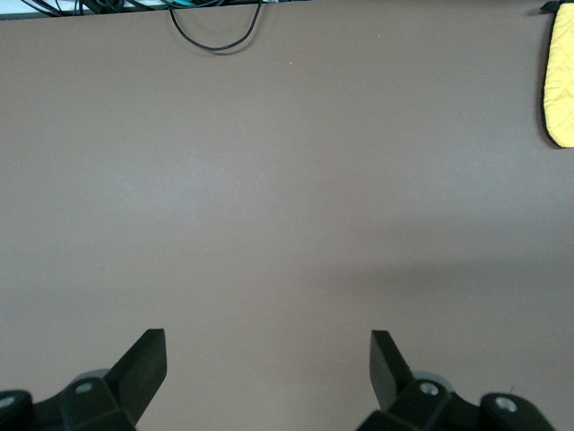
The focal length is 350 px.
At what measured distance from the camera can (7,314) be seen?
63.2cm

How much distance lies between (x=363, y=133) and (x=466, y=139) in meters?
0.175

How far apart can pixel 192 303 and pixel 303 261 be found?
0.213 m

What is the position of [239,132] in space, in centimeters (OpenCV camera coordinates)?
(-8.6, -15.0, 60.1)

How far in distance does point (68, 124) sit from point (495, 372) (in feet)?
2.859

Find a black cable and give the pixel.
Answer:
(214,48)

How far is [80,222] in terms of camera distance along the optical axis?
61.9 cm

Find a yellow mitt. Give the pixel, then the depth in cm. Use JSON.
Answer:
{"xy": [560, 86], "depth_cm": 56.1}

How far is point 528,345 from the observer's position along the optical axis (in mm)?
601

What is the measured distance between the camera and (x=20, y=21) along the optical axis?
0.606 meters

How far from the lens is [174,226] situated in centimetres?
61.3

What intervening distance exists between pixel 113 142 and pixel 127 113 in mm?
57

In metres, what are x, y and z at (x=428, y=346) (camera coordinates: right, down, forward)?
(0.243, 0.223, 0.607)

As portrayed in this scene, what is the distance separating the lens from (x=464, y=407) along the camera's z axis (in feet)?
0.345

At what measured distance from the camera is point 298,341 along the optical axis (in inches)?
24.21

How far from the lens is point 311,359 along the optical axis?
616mm
